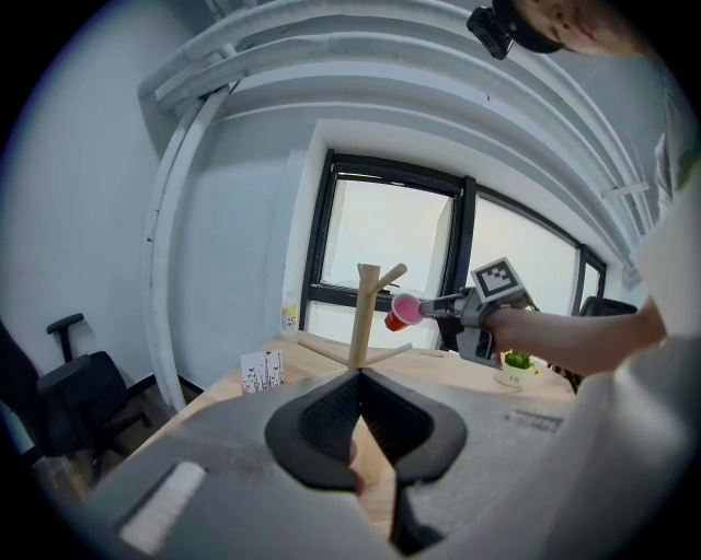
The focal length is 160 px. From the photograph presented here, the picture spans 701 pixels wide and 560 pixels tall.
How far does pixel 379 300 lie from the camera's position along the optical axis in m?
0.969

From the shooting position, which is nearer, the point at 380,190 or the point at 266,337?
the point at 266,337

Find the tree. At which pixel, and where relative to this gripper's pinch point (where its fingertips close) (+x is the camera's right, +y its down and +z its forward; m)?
[365, 311], offset (0.005, -0.022, 0.070)

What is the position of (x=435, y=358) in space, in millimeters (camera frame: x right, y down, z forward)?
(360, 330, 643)

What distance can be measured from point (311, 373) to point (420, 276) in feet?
2.758

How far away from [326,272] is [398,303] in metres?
0.759

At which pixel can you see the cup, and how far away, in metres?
(402, 313), 0.322 metres

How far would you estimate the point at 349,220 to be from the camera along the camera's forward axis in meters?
1.002

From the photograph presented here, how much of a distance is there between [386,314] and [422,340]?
31.3cm

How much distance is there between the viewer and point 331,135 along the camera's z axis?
735mm

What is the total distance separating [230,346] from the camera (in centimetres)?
75.1

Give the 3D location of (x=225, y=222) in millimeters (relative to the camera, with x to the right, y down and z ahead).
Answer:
(-659, -313, 698)

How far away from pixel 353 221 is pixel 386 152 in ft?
1.566

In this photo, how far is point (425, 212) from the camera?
95.8cm

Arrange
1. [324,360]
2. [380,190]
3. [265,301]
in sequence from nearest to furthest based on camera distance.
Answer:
1. [324,360]
2. [265,301]
3. [380,190]

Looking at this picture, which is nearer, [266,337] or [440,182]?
[266,337]

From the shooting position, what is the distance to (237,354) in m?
0.753

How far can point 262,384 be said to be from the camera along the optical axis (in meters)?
0.302

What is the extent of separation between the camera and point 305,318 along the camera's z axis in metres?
0.966
